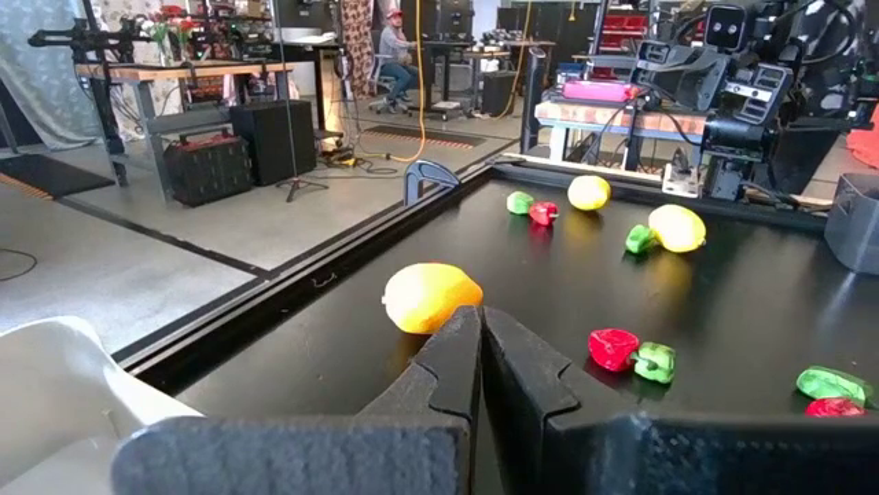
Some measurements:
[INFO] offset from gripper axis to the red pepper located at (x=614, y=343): 4.6 inches to the right; 4.8 inches down
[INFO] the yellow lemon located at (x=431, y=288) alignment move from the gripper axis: 0.8 inches to the left; 3.5 inches down
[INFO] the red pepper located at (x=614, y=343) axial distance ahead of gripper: 7.5 inches
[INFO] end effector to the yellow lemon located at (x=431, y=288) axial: 8.6 inches
